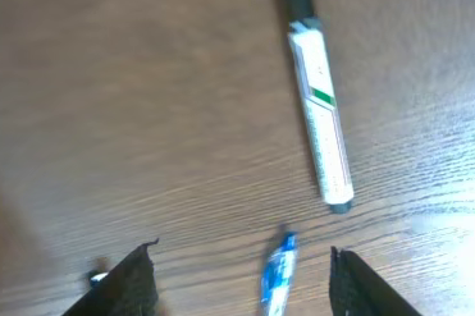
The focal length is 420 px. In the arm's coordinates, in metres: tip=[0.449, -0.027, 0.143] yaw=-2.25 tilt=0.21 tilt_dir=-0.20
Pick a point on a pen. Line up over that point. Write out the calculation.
Pen: at (306, 40)
Where the gripper would land: (270, 119)
Offset right in the picture ≈ 0.018 m
Offset up in the picture ≈ 0.045 m
Picture right, in the arm's axes = (cos(yaw), sin(yaw)) = (cos(-2.25), sin(-2.25)) = (-0.628, -0.778)
Picture up, in the arm's axes = (-sin(yaw), cos(yaw)) = (0.778, -0.628)
Move = offset right × picture right + offset up × picture up = 0.018 × (-0.628, -0.778) + 0.045 × (0.778, -0.628) = (0.024, -0.042) m
Target = tip + move = (0.449, -0.027) + (0.024, -0.042) = (0.473, -0.069) m
Length of the move = √(0.024² + (-0.042)²) = 0.048 m
Already lined up (within 0.02 m)? 0.048 ≥ 0.02, so no
